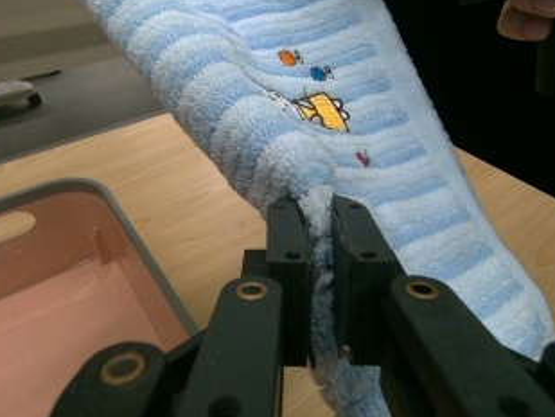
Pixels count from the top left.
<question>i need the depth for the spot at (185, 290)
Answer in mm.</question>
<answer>334mm</answer>
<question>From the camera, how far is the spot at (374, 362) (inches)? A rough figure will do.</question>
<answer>3in</answer>
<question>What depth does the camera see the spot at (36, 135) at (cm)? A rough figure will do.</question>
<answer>152cm</answer>
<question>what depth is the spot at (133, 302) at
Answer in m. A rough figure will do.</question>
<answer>0.32m</answer>
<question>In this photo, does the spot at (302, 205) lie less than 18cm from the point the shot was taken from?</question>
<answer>yes</answer>
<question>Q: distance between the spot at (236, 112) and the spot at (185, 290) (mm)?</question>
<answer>253mm</answer>
